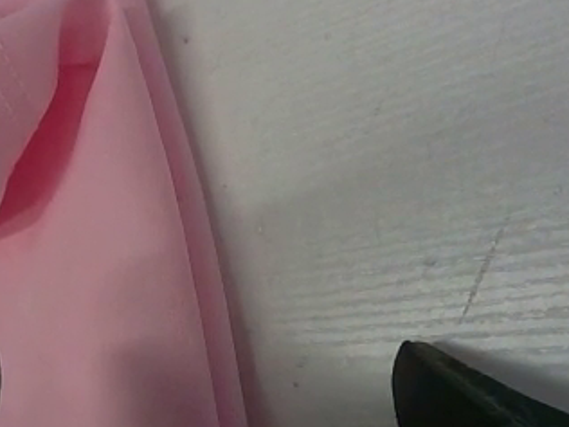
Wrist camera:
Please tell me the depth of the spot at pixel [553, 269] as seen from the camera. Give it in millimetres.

It's about 142 mm away.

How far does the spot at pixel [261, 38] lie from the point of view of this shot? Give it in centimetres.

18.3 cm.

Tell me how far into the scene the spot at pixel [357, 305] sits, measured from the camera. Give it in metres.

Depth: 0.161 m.

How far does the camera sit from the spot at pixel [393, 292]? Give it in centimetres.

Its depth is about 15.7 cm.

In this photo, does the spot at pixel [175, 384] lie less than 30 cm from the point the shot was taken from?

yes

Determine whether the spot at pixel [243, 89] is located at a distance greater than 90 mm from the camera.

yes

